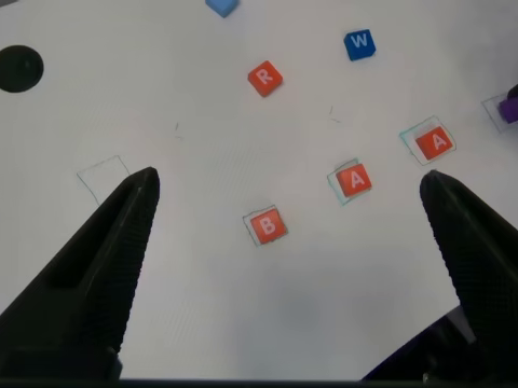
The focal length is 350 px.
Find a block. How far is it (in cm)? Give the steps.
Position in the image: (358, 41)
Opposite edges: (355, 31), (364, 58)
Apparent size = √((364 − 355)² + (58 − 31)²) = 28 px
Real size ≈ 3.4 cm
Distance from the camera = focal length × real size ÷ apparent size = 350 × 3.4 ÷ 28 = 42.5 cm
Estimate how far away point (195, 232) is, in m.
0.387
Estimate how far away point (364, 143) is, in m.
0.421
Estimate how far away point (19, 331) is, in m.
0.070
